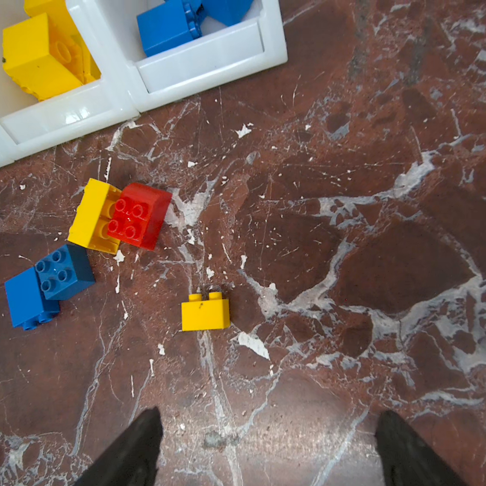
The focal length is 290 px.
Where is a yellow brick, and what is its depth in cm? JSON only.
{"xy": [42, 65], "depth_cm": 20.6}
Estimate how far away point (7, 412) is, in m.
0.25
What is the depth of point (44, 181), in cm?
27.0
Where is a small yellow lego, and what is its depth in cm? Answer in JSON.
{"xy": [202, 314], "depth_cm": 20.7}
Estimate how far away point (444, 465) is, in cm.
6.9
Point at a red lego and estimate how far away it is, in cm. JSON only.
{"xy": [136, 221], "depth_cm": 22.3}
